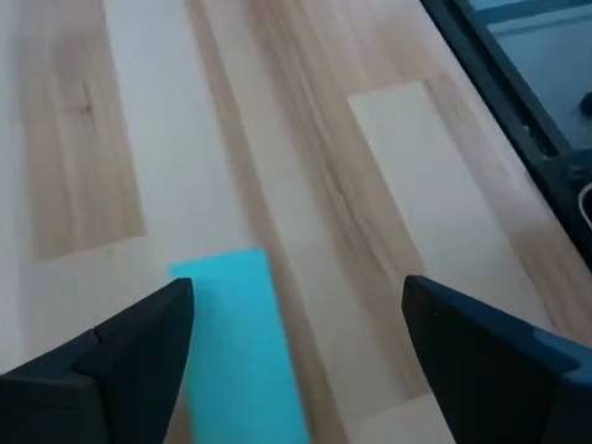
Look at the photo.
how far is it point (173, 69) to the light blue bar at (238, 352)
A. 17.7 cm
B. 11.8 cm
B
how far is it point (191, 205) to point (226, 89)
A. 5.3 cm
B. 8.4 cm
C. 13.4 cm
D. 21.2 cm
A
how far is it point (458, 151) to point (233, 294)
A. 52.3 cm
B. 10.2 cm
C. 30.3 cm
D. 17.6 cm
B
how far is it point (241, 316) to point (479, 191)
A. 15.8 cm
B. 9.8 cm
B
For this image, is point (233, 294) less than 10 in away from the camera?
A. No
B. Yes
B
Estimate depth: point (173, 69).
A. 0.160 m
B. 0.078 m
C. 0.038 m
A
